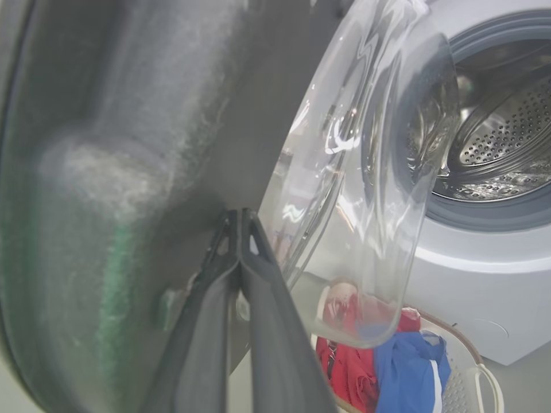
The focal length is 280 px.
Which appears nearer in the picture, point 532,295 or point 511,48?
point 511,48

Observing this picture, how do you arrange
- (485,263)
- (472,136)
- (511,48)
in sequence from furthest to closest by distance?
(485,263)
(472,136)
(511,48)

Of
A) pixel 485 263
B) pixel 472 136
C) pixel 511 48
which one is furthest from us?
pixel 485 263

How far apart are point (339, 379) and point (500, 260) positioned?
1.209 feet

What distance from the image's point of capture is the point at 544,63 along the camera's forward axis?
1.234 feet

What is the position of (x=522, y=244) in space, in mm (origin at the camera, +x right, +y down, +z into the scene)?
(432, 66, 513)

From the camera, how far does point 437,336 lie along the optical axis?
57.4cm

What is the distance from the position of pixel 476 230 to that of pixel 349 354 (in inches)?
12.63

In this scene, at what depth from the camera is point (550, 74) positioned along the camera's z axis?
0.382m

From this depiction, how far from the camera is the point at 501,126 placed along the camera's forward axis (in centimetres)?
44.7

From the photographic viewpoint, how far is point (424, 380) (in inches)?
19.38

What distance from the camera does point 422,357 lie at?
1.716 ft

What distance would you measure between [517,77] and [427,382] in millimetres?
494

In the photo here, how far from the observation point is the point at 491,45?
383mm

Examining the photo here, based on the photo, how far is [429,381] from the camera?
0.492 meters

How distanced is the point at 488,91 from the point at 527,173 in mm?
157

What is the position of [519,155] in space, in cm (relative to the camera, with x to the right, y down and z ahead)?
(38.7, -8.2, 46.0)

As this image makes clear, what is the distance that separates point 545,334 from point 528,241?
23.3cm

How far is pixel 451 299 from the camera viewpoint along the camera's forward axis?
61.6cm

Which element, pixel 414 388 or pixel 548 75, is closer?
pixel 548 75

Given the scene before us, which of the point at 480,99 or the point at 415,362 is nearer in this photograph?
the point at 480,99

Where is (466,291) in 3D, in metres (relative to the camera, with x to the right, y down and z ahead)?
(0.383, 0.172, 0.592)

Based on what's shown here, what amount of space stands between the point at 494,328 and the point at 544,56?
531 mm
